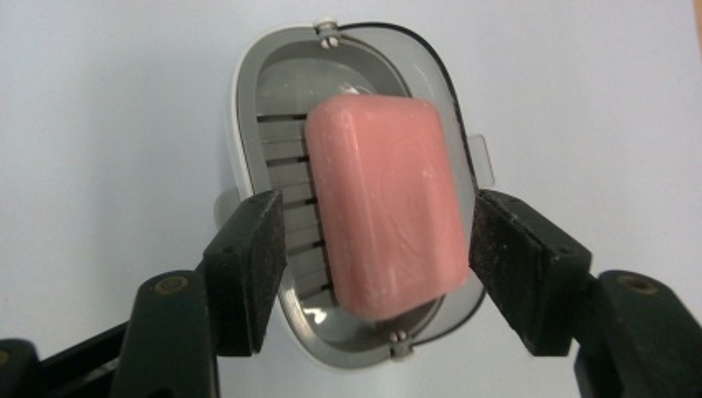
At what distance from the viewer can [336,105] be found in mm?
130

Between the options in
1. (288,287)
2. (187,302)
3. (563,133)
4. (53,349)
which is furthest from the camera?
(563,133)

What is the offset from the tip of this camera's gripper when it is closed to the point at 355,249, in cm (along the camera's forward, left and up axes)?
(1.7, 0.7, -1.2)

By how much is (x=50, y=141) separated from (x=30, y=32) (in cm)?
5.3

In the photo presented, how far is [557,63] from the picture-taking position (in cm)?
20.7

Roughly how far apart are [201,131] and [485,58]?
0.157 m

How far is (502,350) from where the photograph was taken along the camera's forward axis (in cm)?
18.9

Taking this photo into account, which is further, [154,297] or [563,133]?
[563,133]

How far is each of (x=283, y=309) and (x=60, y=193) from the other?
0.406 ft

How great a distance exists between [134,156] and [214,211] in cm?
4.6

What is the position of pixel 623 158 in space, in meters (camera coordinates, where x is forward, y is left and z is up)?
(0.208, -0.159, 0.023)

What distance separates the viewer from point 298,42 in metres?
0.130

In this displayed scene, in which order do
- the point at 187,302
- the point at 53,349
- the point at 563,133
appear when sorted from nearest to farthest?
the point at 187,302 < the point at 53,349 < the point at 563,133

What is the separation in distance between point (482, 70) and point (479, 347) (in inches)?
5.88

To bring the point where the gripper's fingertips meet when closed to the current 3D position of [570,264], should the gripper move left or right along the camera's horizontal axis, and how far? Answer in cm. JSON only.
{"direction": "right", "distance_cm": 3.3}

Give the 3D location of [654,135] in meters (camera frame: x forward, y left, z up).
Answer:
(0.213, -0.181, 0.038)

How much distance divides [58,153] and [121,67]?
0.050 m

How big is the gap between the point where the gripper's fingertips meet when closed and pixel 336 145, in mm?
34

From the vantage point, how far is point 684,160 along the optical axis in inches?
8.45

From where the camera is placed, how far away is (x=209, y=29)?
18.0cm

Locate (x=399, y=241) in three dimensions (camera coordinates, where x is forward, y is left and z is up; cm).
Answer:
(13.2, -1.8, -1.6)

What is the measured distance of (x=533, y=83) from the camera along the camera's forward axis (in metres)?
0.203

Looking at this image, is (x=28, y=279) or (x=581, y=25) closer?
(x=28, y=279)

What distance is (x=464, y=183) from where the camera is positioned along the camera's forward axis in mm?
159

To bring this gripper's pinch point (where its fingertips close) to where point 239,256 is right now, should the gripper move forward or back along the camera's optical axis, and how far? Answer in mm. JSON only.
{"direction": "back", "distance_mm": 45}

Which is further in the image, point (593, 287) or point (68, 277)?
point (68, 277)

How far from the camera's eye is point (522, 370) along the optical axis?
7.46 inches
